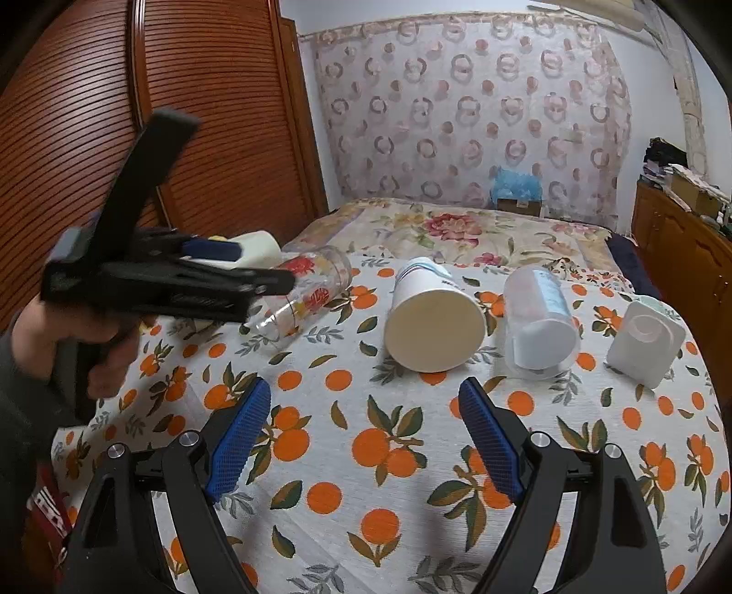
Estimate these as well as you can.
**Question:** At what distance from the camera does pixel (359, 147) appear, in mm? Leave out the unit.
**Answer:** 1922

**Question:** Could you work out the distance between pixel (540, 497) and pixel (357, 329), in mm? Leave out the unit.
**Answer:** 219

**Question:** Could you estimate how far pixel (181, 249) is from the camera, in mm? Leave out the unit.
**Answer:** 185

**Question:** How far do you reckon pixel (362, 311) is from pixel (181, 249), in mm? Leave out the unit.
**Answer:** 178

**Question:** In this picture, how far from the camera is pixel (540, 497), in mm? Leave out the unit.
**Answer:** 48

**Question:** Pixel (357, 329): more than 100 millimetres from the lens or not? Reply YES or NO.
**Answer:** YES

